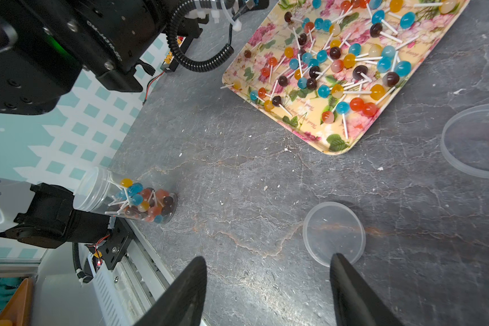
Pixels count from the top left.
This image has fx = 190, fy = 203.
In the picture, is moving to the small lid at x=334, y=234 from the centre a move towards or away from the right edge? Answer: towards
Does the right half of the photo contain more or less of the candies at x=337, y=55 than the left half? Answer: more
